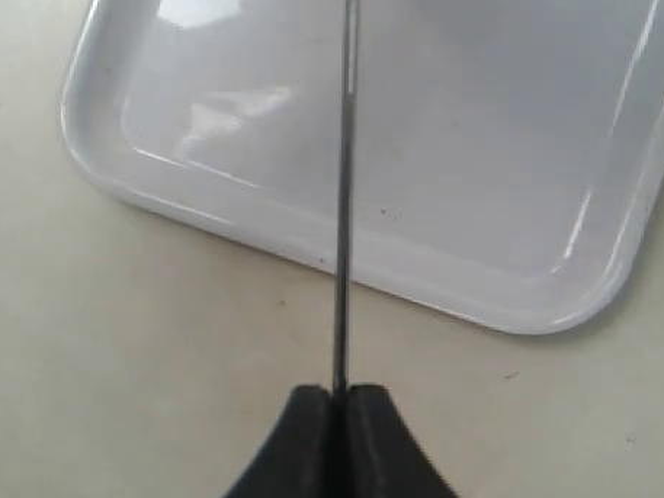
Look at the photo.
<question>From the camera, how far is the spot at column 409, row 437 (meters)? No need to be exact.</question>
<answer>approx. 0.10 meters</answer>
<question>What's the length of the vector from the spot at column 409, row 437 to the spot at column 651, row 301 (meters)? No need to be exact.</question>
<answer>approx. 0.14 meters</answer>
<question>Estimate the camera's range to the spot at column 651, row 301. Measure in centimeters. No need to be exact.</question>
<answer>approx. 21 centimeters</answer>
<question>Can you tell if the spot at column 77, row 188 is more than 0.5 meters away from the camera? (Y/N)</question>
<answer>N</answer>
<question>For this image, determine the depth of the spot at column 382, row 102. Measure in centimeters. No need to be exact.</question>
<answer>approx. 23 centimeters</answer>
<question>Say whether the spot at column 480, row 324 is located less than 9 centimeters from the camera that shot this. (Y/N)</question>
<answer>N</answer>
